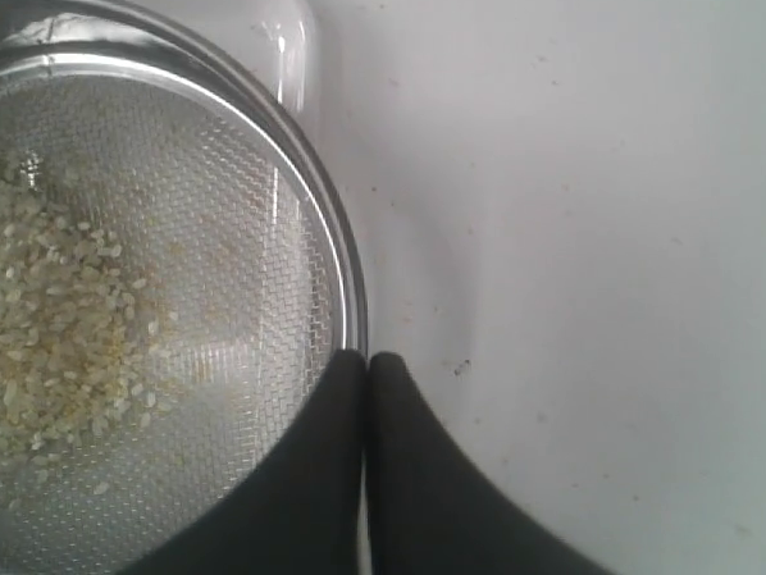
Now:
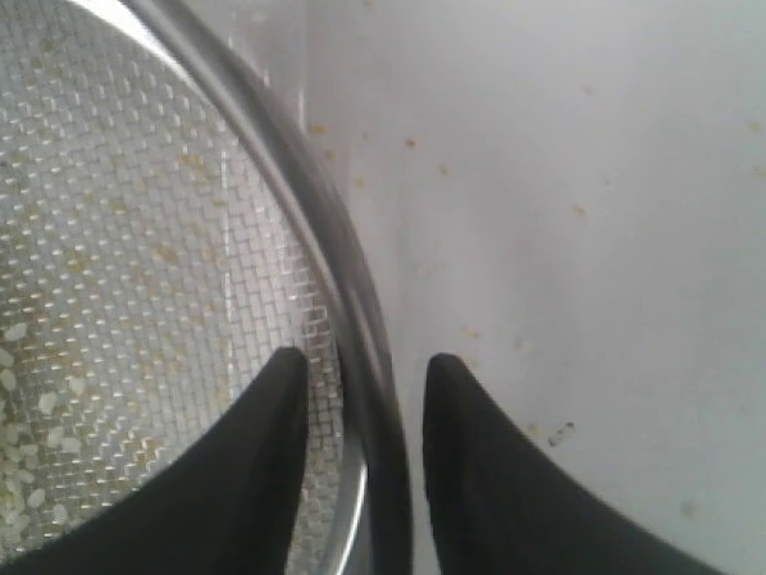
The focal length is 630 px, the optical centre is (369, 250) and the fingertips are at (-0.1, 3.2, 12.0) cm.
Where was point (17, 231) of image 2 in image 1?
[140, 230]
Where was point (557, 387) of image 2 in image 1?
[459, 337]
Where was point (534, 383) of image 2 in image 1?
[445, 334]
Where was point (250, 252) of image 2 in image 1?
[276, 246]
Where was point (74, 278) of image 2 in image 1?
[170, 258]
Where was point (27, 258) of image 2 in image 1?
[143, 245]
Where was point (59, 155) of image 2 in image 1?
[172, 184]
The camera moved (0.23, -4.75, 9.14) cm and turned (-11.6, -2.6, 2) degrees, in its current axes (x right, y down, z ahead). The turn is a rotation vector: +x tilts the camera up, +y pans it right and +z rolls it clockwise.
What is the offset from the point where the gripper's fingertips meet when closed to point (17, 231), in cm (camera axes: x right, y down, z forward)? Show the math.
Match in image 1: (140, 230)
Lens distortion: small
Without the rotation = (140, 230) rotated by (11.6, 2.6, -2) degrees = (164, 109)
Shift in x = 164 - 17 = 147 px
Pixels from centre = 164 - 369 = -205 px
Depth = (focal length × move right - pixels from centre × move ahead) / shift = (630 × 0.23 - (-205) × 9.14) / 147 = (144.9 - (-1873.7)) / 147 = 2018.6 / 147 = 13.7 cm
Right of the camera = (x - centre x) × depth / focal length = (17 - 369) × 13.7 / 630 = -7.7 cm
Down from the camera = (y - centre y) × depth / focal length = (231 - 250) × 13.7 / 630 = -0.4 cm
Offset = (right, down, depth) - fingertips = (-7.7, -0.4, 13.7) - (-0.1, 3.2, 12.0) = (-7.6, -3.6, 1.7) cm
Between the fingers? no
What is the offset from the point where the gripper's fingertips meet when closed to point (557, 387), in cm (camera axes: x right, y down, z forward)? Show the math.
Match in image 1: (459, 337)
Lens distortion: small
Without the rotation = (459, 337) rotated by (11.6, 2.6, -2) degrees = (489, 205)
Shift in y = 205 - 387 = -182 px
Pixels from centre = 205 - 250 = -45 px
Depth = (focal length × move down - pixels from centre × move ahead) / shift = (630 × (-4.75) - (-45) × 9.14) / (-182) = (-2992.5 - (-411.3)) / (-182) = -2581.2 / (-182) = 14.2 cm
Right of the camera = (x - centre x) × depth / focal length = (557 - 369) × 14.2 / 630 = 4.2 cm
Down from the camera = (y - centre y) × depth / focal length = (387 - 250) × 14.2 / 630 = 3.1 cm
Offset = (right, down, depth) - fingertips = (4.2, 3.1, 14.2) - (-0.1, 3.2, 12.0) = (4.3, -0.1, 2.2) cm
Between the fingers? no
